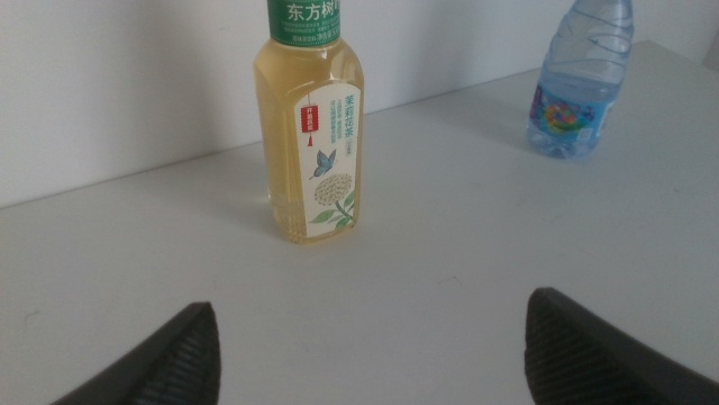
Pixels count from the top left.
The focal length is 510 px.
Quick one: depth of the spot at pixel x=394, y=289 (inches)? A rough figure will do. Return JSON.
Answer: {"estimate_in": 14}
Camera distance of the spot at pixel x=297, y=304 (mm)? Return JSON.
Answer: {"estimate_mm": 342}
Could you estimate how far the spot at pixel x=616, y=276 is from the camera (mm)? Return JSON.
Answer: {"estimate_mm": 366}
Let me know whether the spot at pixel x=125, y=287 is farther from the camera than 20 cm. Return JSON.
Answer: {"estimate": true}
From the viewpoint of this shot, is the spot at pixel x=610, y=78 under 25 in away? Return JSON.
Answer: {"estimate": true}
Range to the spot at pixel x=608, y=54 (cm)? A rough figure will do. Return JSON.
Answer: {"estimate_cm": 39}
